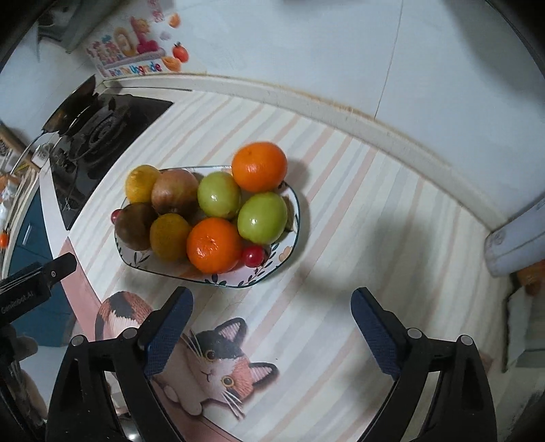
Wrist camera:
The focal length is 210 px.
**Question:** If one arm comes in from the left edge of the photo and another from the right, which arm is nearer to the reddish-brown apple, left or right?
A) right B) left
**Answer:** B)

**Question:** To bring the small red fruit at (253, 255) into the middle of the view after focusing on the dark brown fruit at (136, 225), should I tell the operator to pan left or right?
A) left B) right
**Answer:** B)

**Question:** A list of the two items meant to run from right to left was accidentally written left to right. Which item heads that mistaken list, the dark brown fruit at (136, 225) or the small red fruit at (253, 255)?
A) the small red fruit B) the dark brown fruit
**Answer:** B)

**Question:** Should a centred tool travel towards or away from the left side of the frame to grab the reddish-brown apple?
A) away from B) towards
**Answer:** B)

